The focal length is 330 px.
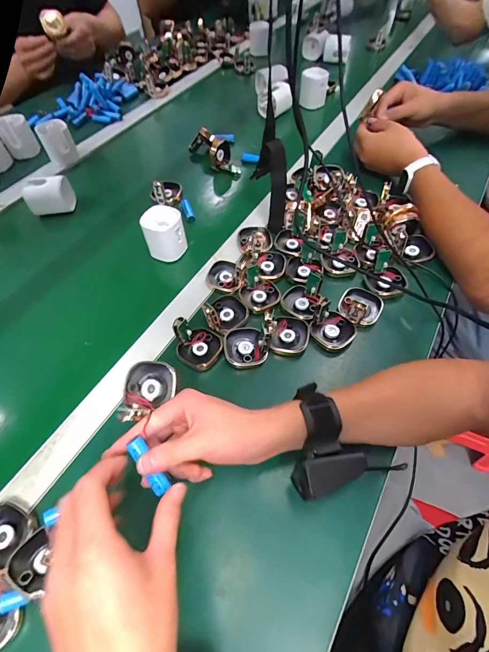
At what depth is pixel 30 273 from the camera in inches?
33.24

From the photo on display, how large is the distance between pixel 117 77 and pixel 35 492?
1.00 m

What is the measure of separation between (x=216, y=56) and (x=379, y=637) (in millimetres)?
1347

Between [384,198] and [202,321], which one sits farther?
[384,198]

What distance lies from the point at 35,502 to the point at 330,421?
308 mm

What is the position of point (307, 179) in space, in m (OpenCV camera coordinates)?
(0.111, -0.256, 0.569)

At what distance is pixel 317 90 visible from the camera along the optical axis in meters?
0.78

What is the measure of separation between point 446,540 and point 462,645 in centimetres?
14.0

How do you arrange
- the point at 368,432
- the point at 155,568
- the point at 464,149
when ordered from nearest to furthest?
the point at 155,568 → the point at 368,432 → the point at 464,149

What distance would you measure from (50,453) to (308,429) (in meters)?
0.28

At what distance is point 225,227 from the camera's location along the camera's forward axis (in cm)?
71.3

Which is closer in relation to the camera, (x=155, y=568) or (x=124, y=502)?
(x=155, y=568)

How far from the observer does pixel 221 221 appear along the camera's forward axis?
27.76 inches

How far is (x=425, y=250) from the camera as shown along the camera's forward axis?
49.5 centimetres

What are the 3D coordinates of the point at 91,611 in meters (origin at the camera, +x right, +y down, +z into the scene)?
(-0.082, 0.153, 0.174)

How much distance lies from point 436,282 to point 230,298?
0.995 ft

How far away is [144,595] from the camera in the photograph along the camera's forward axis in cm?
18.8

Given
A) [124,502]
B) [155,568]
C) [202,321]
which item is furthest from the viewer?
[202,321]

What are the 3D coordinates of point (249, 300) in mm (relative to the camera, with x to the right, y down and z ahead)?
(7, -37, 471)

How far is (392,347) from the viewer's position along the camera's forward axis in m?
0.43

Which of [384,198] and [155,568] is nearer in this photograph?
[155,568]

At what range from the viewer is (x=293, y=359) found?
0.42 m

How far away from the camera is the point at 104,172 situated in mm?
858
